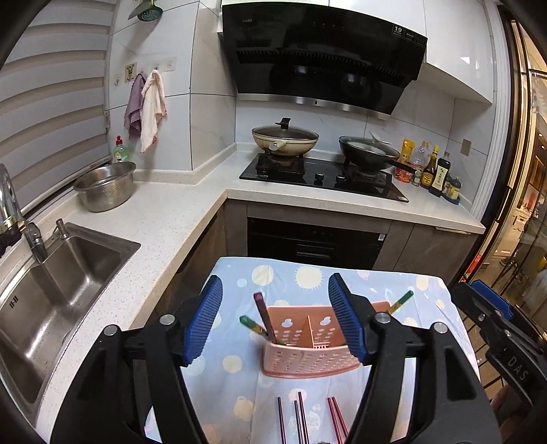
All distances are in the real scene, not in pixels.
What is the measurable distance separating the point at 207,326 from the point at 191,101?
764mm

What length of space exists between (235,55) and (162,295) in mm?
1031

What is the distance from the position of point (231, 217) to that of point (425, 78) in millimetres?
1443

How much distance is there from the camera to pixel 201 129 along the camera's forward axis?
0.753 metres

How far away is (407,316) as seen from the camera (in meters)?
0.392

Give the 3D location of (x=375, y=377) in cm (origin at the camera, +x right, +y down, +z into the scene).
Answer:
(3.1, 4.8, 4.5)

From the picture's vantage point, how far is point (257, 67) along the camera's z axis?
0.855 meters

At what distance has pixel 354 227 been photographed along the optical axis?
80.3 cm

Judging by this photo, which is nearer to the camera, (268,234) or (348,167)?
(268,234)

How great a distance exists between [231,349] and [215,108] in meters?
0.940

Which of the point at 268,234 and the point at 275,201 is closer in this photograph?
the point at 275,201

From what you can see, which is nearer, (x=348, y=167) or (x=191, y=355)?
(x=191, y=355)

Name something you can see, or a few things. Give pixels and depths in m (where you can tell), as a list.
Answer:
- dark red chopstick [266, 317]
- metal colander [106, 186]: 0.532 m
- pink perforated utensil caddy [308, 362]: 0.243 m
- blue patterned cloth [232, 342]: 0.338 m
- steel sink [68, 273]

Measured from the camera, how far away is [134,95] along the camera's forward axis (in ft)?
1.818

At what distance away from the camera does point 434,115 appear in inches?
37.56

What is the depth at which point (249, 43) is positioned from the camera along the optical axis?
674 mm

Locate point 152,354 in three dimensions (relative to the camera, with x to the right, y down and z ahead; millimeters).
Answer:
(-42, 46, 53)

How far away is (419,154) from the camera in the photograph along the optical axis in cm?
105.4
